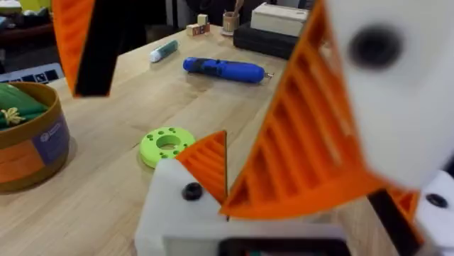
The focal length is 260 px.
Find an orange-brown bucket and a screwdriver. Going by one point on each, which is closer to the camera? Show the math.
Orange-brown bucket: at (35, 141), depth: about 31.9 cm
Screwdriver: at (232, 70), depth: about 62.4 cm
Compare the depths: 31.9 < 62.4
Answer: orange-brown bucket
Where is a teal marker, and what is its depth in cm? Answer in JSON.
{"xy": [164, 50], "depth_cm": 73.7}
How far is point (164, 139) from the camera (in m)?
0.426
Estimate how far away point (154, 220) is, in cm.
9.8
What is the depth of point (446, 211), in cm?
13.2
